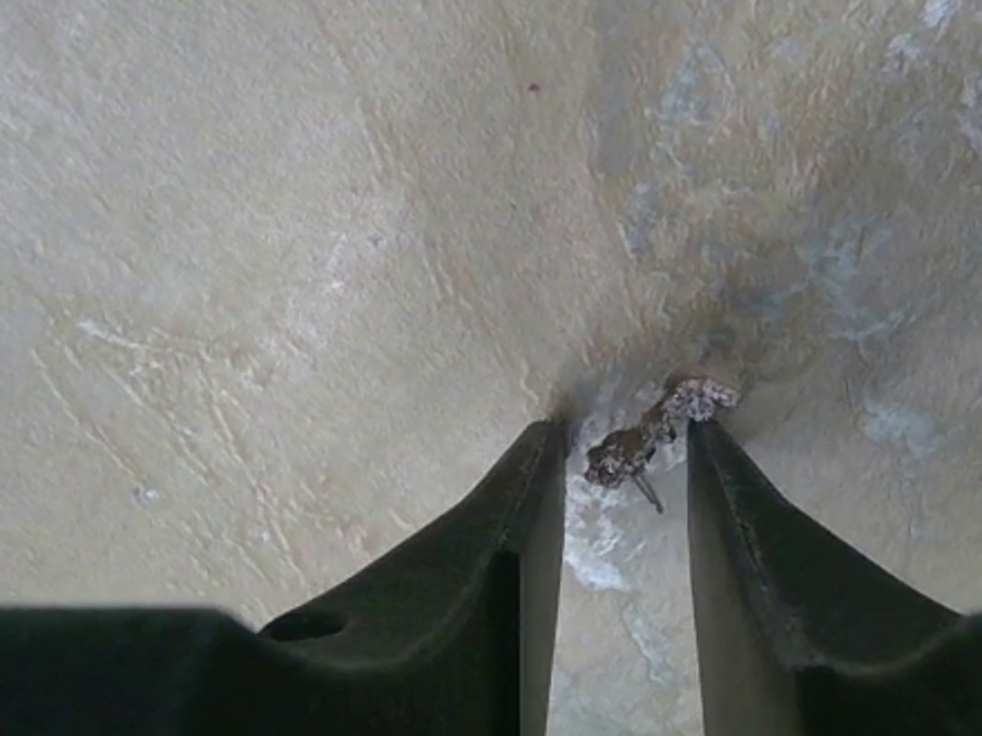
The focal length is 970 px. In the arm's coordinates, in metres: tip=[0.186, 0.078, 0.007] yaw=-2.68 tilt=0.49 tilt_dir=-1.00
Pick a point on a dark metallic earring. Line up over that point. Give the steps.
Dark metallic earring: pixel (657, 422)
Where the gripper would land: (624, 435)
Error right in the picture ≈ 0.006 m
Error up in the picture ≈ 0.003 m
Picture right, in the arm's axes = (cos(yaw), sin(yaw)) = (cos(-2.68), sin(-2.68)) = (-0.895, -0.445)
Picture up, in the arm's axes = (-sin(yaw), cos(yaw)) = (0.445, -0.895)
Move = error right × picture right + error up × picture up = 0.006 × (-0.895, -0.445) + 0.003 × (0.445, -0.895) = (-0.004, -0.005) m
Target = tip + move = (0.186, 0.078) + (-0.004, -0.005) = (0.182, 0.073) m
Length of the move = √((-0.004)² + (-0.005)²) = 0.006 m
Lined up already (within 0.02 m)? 0.006 < 0.02, so yes
